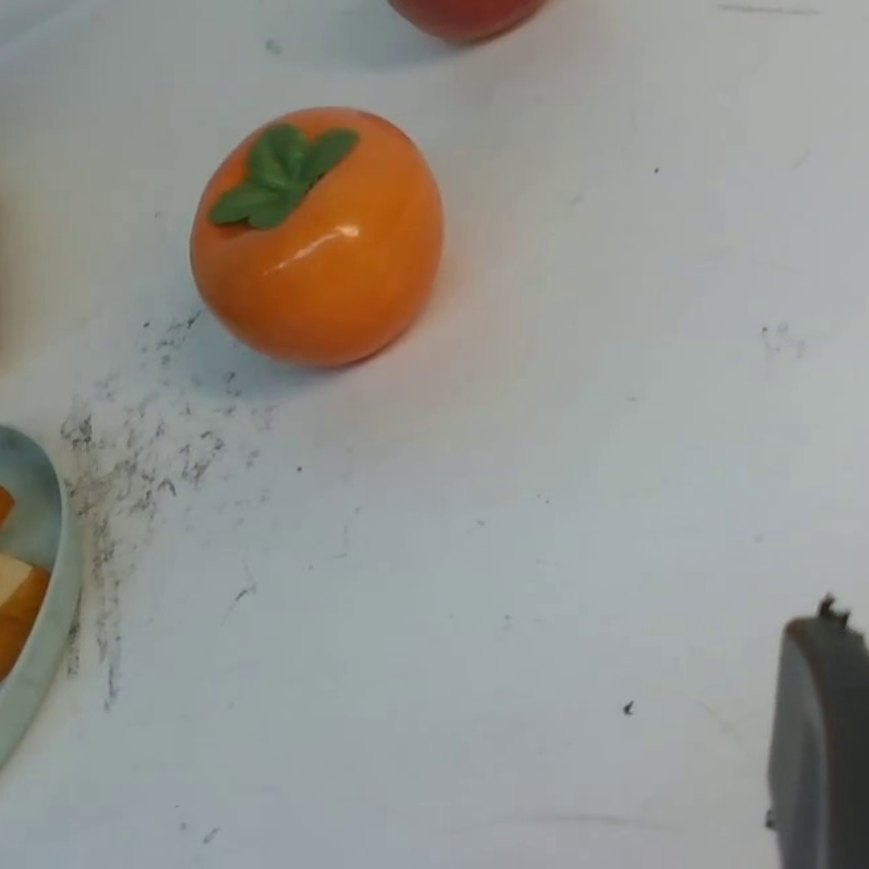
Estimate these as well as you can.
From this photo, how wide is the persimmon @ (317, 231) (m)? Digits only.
0.081
